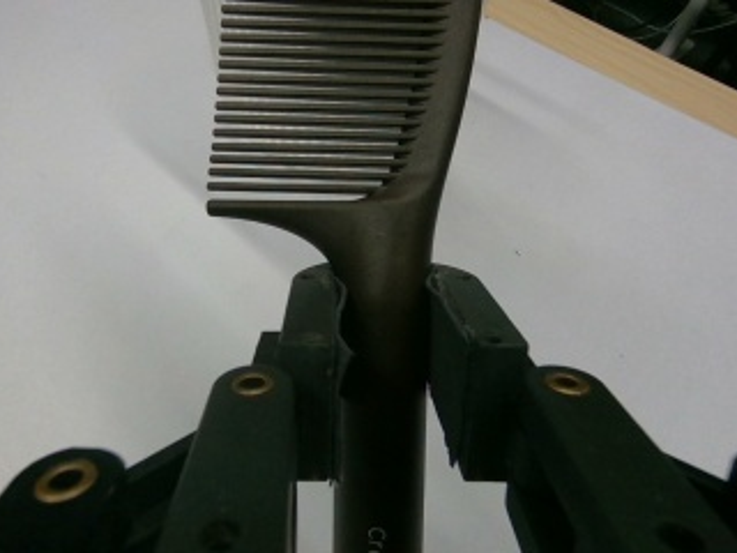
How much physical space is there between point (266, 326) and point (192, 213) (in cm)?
7.3

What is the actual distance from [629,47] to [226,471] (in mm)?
448

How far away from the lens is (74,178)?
24.4 centimetres

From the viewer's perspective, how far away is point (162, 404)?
188 millimetres

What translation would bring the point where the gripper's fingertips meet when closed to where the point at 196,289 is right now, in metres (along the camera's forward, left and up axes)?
(0.104, 0.078, 0.001)

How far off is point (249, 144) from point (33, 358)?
0.160 m

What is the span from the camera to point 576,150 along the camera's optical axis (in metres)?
0.289

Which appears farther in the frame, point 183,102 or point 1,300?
point 183,102

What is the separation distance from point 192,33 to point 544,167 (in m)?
0.236

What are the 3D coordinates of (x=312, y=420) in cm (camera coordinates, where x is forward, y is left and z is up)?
(7.3, 0.8, -2.1)

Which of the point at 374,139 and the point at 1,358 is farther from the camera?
the point at 1,358

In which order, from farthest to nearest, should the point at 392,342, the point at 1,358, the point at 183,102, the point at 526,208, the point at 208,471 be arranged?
the point at 183,102 → the point at 526,208 → the point at 1,358 → the point at 392,342 → the point at 208,471

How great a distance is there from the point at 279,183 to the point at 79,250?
0.565 ft

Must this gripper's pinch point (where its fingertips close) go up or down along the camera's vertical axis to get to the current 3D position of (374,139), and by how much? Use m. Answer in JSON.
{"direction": "up", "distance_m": 0.033}

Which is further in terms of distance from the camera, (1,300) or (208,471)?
(1,300)

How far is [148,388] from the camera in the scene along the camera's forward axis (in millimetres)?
191

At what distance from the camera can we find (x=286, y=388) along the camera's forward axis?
0.066 metres

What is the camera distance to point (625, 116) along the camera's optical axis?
309 millimetres

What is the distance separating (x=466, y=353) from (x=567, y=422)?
16 mm

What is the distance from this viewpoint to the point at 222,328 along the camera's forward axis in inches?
8.18

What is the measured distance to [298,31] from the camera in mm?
94

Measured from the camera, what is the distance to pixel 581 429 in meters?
0.061

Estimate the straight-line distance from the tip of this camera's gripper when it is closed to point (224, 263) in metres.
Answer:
0.132

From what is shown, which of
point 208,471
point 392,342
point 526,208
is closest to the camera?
point 208,471

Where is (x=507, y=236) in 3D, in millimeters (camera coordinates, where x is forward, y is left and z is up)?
(251, -68, 20)

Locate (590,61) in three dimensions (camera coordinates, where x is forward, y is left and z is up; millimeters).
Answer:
(378, -164, 159)

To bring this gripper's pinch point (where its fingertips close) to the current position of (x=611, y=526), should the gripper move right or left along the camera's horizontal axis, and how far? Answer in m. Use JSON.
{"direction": "right", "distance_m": 0.020}
